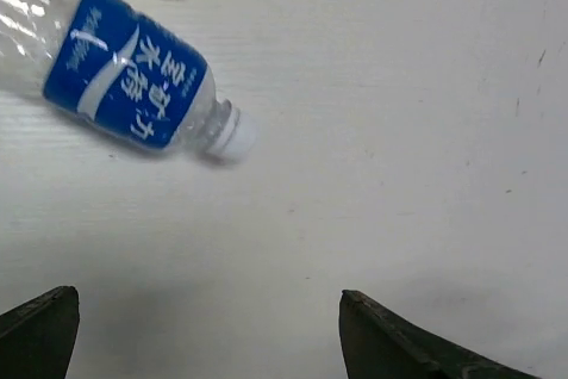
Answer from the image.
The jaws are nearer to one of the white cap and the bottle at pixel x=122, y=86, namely the bottle.
